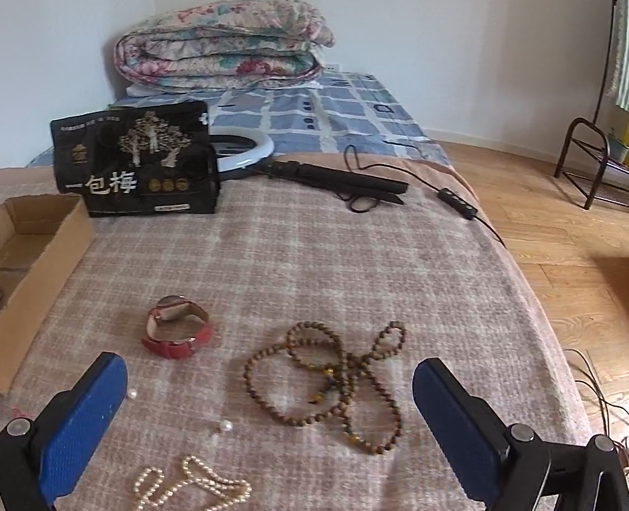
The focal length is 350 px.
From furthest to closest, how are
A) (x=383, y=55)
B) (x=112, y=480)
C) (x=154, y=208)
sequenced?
1. (x=383, y=55)
2. (x=154, y=208)
3. (x=112, y=480)

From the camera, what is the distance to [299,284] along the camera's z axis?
13.91 inches

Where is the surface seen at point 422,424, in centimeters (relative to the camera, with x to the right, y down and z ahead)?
(8.9, 13.2, 24.1)

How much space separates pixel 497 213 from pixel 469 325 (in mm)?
1028

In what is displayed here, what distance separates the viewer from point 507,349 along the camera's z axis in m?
0.297

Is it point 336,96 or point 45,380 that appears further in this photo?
point 336,96

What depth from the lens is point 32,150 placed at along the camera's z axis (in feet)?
2.119

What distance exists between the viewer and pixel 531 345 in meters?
0.298

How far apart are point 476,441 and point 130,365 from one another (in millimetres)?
279

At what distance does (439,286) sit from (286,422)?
218 mm

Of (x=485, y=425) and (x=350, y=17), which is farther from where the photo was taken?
(x=350, y=17)

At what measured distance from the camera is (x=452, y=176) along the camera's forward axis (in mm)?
597

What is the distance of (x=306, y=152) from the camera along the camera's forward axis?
65.3cm

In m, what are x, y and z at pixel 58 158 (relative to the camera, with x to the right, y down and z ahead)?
(-0.351, -0.138, 0.370)

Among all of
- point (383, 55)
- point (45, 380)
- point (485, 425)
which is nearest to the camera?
point (485, 425)

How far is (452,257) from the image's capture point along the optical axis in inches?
15.81

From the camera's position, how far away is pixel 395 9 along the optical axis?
1265 millimetres

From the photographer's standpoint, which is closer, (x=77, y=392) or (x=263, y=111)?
(x=77, y=392)

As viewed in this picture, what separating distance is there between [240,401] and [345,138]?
61.0cm

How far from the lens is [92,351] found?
0.260 m

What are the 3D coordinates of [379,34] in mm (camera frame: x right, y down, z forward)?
(332, -1009, 1346)

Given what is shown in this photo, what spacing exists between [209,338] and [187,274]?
9.3 centimetres

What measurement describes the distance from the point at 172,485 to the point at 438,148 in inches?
30.34
